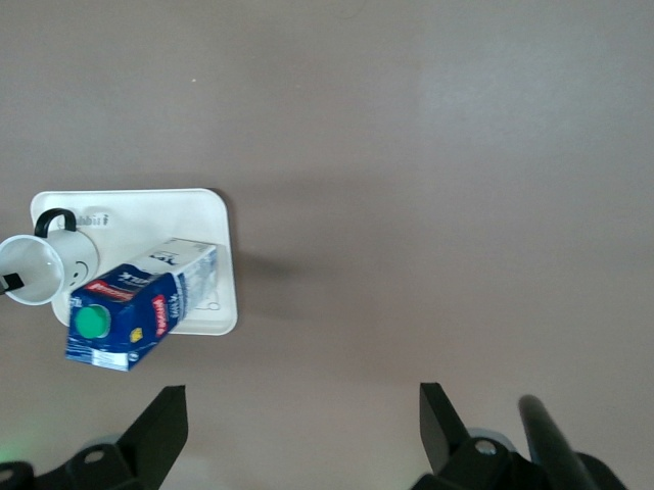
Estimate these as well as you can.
> The point at column 104, row 244 closer than 25 centimeters to the lens? Yes or no?
no
> Can you see the cup? Yes or no?
yes
> What is the depth value of the milk?
about 39.7 centimeters
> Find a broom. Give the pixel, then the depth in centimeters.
no broom in this image
> Depth estimate for the point at column 538, row 110, please.
about 45.9 centimeters
